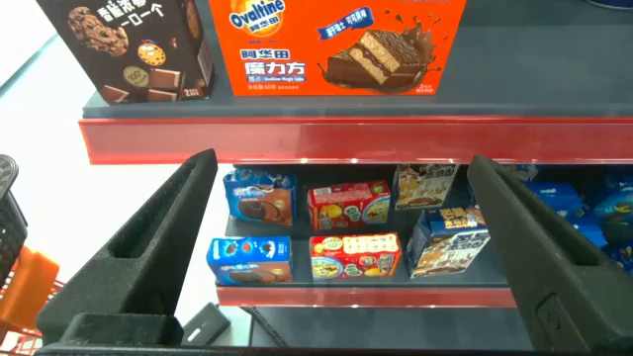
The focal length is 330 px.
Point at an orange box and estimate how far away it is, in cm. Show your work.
Location: (326, 47)
Opposite edges: (222, 47), (450, 47)
Apparent size = 450 - 222 = 228 px
True size ≈ 15.7 cm
Depth = focal length * true size / apparent size = 330 * 15.7 / 228 = 22.7 cm
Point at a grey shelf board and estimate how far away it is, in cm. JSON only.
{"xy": [539, 63], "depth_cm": 29.5}
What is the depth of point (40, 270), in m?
0.332
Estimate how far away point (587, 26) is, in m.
0.345
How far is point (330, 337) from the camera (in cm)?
83.4
